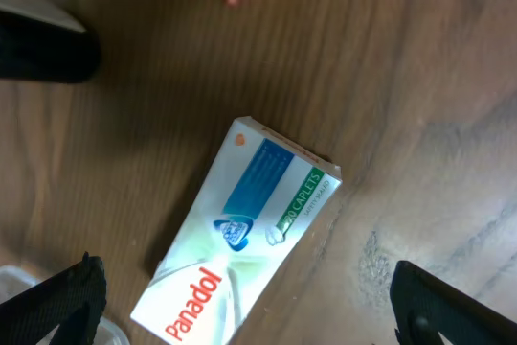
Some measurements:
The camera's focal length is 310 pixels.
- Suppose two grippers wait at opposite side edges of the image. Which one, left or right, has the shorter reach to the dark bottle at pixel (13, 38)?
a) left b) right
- a
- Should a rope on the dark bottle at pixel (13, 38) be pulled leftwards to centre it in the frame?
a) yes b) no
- b
